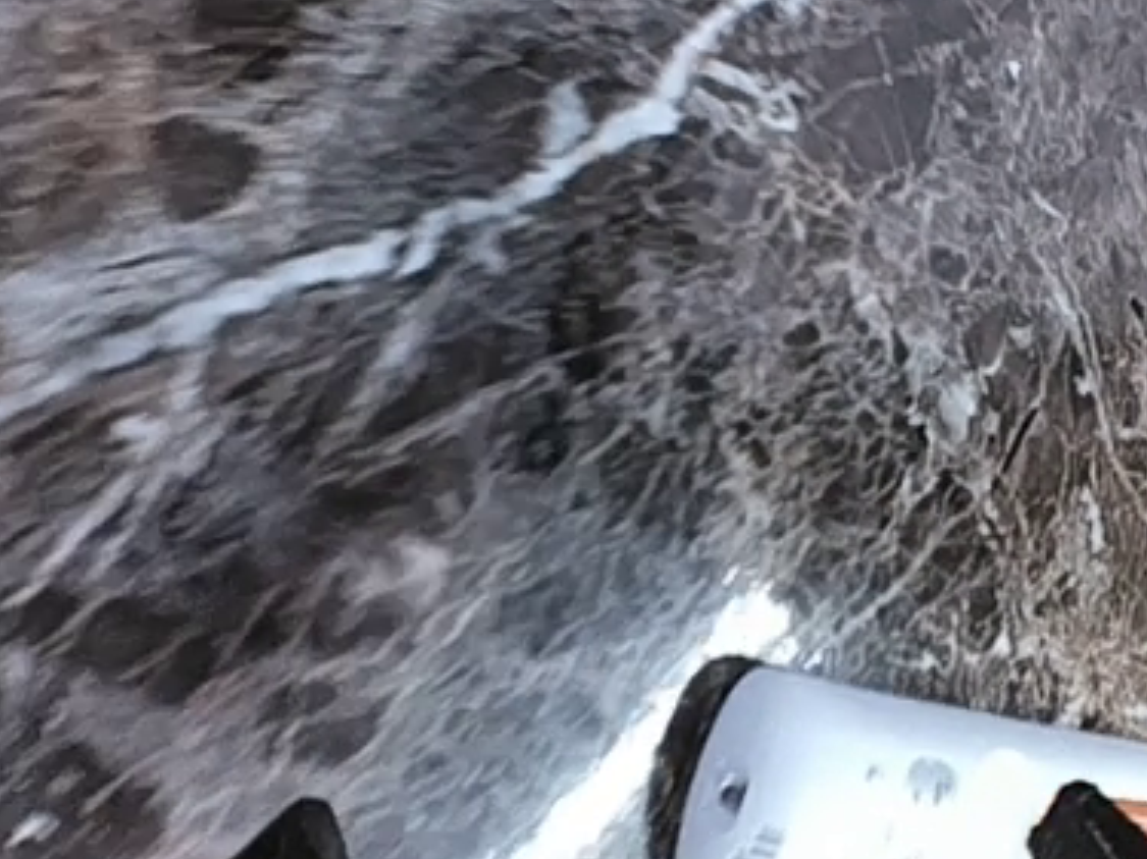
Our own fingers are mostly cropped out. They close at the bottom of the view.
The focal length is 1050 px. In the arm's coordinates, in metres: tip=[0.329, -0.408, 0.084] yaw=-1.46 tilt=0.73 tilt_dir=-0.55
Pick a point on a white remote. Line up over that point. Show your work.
White remote: at (851, 811)
Going straight down, the gripper lands at: (477, 701)
Gap right in the image ≈ 0.056 m
Gap up in the image ≈ -0.022 m
Image right, in the arm's axes = (cos(yaw), sin(yaw)) = (cos(-1.46), sin(-1.46)) = (0.111, -0.994)
Image up, in the arm's axes = (-sin(yaw), cos(yaw)) = (0.994, 0.111)
Move = gap right × image right + gap up × image up = 0.056 × (0.111, -0.994) + (-0.022) × (0.994, 0.111) = (-0.016, -0.058) m
Goal = tip + move = (0.329, -0.408) + (-0.016, -0.058) = (0.313, -0.466) m
Distance to move = √((-0.016)² + (-0.058)²) = 0.060 m
Lined up to begin with (within 0.02 m)? 0.060 ≥ 0.02, so no
